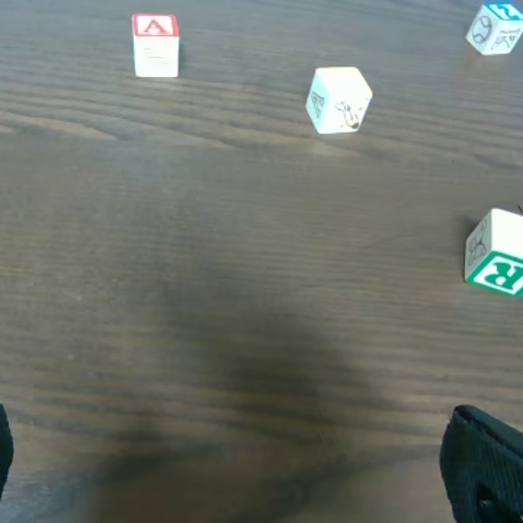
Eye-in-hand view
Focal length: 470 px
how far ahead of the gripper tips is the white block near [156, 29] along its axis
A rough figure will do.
approximately 28 cm

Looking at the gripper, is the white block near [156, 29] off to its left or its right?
left

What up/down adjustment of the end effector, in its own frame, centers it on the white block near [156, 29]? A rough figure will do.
up by 7 cm

